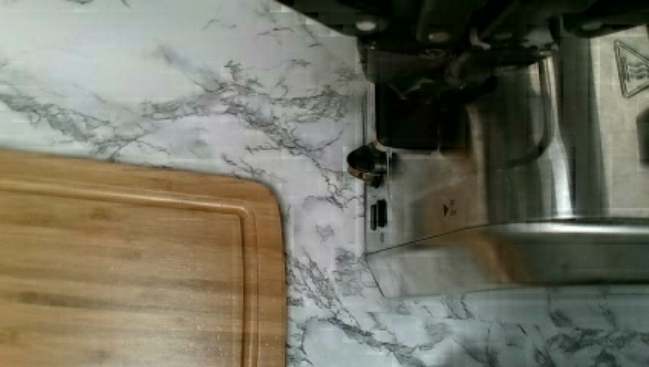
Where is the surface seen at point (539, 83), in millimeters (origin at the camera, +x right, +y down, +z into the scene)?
(73, -33, 166)

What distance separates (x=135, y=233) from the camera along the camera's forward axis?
0.285 m

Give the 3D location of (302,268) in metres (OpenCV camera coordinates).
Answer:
(-0.020, 0.061, 0.318)

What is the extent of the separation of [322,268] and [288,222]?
0.127 feet

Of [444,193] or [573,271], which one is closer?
[573,271]

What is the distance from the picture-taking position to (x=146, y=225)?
28.7 cm

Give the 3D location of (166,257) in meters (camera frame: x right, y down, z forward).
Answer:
(-0.100, 0.048, 0.286)

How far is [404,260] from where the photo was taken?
243mm

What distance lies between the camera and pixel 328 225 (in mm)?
328

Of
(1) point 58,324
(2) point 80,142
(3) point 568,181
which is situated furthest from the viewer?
(2) point 80,142

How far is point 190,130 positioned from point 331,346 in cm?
17.3

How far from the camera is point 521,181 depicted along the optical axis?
0.548ft

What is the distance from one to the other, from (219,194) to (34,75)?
14.8 cm

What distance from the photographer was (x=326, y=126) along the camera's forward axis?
34.5 cm

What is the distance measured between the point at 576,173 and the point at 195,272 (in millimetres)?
216

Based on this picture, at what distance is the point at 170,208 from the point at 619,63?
244mm

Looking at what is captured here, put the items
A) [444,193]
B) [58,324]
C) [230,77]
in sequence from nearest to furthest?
[444,193] → [58,324] → [230,77]

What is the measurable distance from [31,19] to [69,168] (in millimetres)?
119

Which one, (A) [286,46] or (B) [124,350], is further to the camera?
(A) [286,46]

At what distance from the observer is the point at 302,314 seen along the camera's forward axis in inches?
12.27

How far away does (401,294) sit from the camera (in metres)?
0.265

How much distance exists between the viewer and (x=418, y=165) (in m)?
0.221

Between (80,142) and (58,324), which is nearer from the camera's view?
(58,324)
